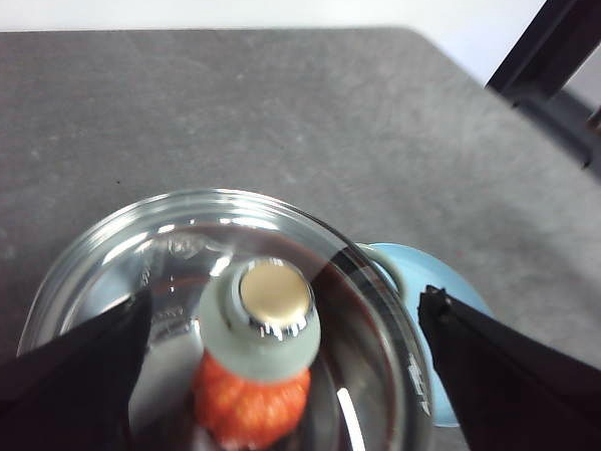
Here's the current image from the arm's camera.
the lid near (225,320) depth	0.25 m
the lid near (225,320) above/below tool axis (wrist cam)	down 0.07 m
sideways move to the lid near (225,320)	left 0.03 m
